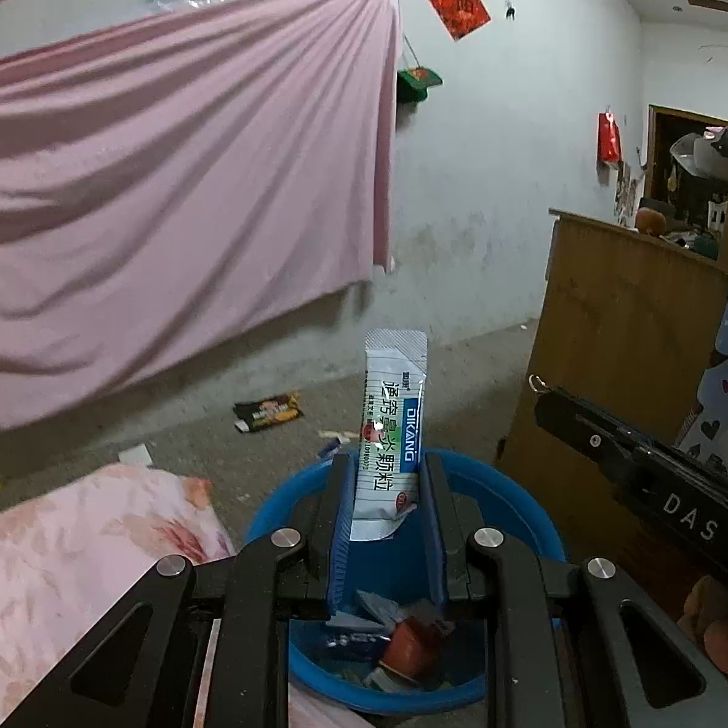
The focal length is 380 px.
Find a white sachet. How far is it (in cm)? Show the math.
Position in the image: (390, 435)
Endpoints: (360, 434), (421, 439)
Apparent size = √((421 − 360)² + (439 − 434)²) = 61 px
Physical size ≈ 2.0 cm
Depth = focal length × physical size / apparent size = 380 × 2.0 / 61 = 12.5 cm
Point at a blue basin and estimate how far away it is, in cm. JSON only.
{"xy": [528, 527], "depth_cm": 30.7}
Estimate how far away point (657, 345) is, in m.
0.536
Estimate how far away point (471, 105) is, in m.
1.222
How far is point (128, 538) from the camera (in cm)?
20.6
